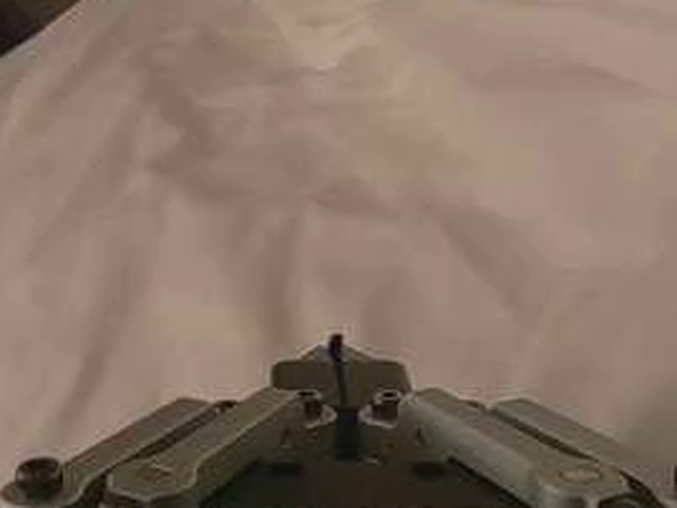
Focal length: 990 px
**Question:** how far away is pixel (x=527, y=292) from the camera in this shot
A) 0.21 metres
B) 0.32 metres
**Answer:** B

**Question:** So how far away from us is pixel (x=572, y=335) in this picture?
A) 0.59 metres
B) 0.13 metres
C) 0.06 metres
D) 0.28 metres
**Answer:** D

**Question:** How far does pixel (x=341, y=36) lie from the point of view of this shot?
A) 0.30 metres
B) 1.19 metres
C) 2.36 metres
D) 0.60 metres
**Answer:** D

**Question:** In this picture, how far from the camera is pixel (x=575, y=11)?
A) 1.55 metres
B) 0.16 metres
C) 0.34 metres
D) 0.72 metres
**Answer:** C

